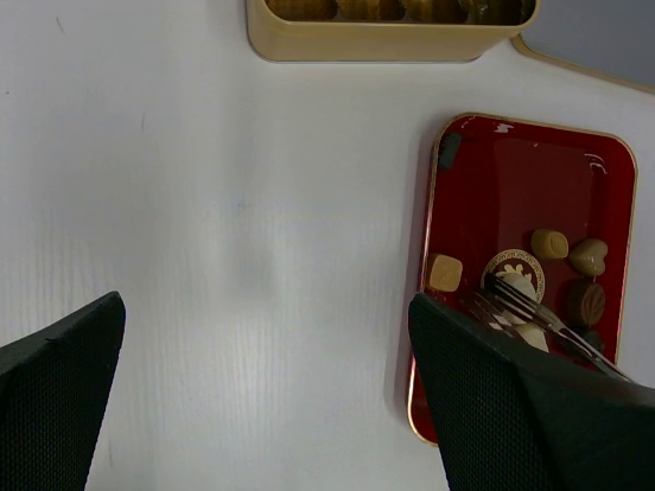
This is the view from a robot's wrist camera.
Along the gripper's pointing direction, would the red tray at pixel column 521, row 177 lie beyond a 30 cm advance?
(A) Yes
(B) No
B
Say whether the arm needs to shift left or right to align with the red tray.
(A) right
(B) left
A
